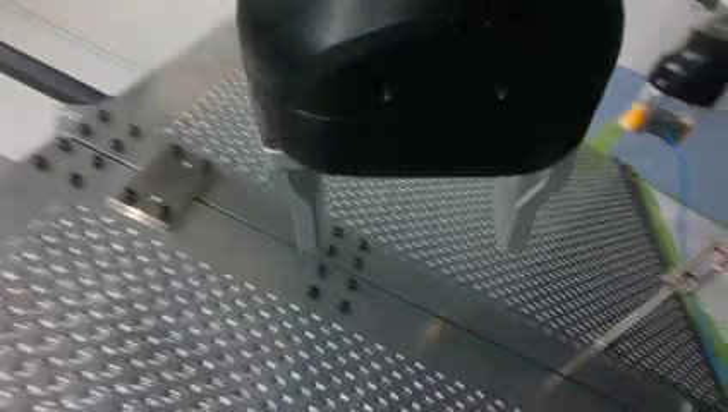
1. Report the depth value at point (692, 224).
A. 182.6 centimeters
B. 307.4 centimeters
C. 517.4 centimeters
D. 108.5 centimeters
D
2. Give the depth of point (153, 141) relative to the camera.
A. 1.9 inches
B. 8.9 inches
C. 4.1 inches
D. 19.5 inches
D
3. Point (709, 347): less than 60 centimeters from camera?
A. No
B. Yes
A
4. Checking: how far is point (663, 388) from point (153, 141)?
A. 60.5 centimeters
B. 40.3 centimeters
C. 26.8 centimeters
A
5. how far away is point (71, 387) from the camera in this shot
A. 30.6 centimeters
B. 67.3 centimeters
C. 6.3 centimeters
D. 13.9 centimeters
A
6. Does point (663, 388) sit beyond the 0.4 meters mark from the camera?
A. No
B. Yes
B
